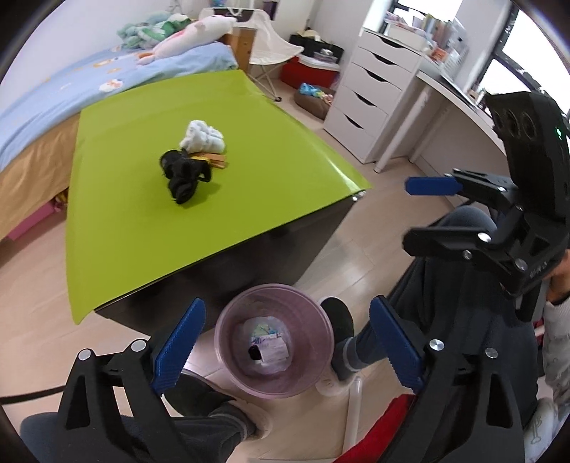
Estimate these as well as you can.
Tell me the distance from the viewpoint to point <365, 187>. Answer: About 33.8 cm.
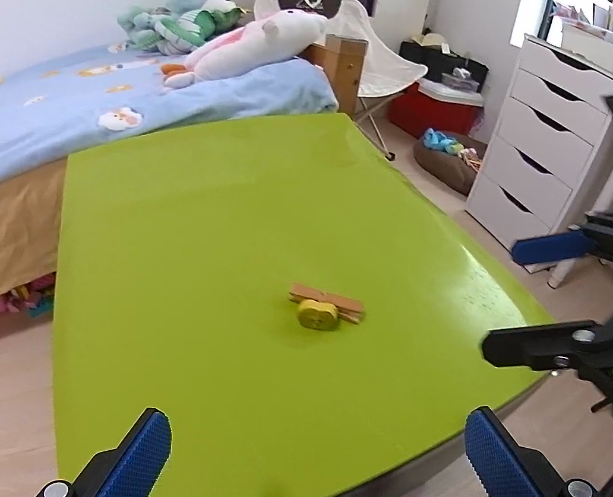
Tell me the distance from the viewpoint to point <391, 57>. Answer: About 137.9 cm.
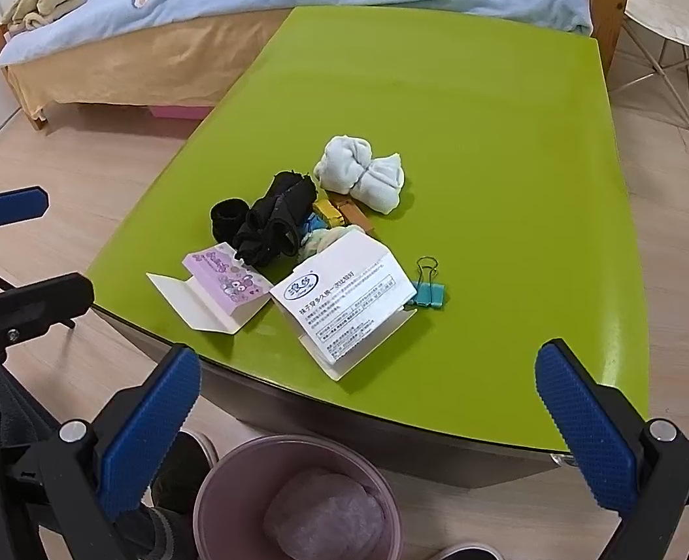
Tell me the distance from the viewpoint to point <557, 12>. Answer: About 44.9 cm.
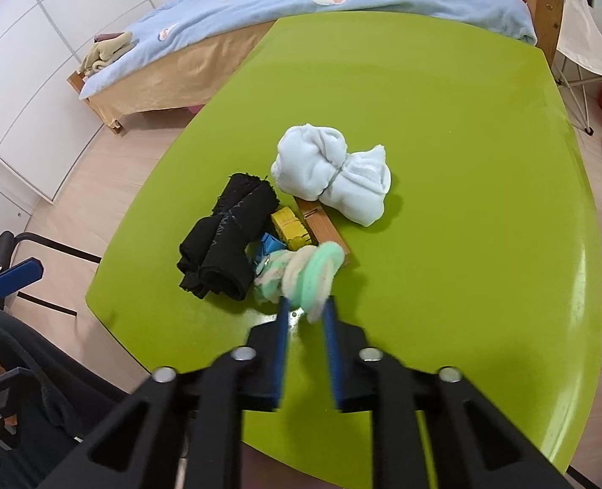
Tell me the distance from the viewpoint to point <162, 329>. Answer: About 15.8 cm.
